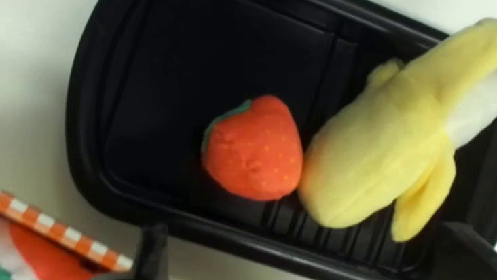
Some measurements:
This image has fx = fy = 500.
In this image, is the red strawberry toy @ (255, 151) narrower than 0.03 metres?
No.
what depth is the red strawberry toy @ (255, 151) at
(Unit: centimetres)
Roughly 23.9 centimetres.
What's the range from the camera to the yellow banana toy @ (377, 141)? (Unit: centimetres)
Roughly 23.9 centimetres.
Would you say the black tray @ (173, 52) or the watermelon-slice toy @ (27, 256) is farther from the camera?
The black tray.
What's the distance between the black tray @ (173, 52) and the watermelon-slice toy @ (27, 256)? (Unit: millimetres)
Roughly 142 millimetres.
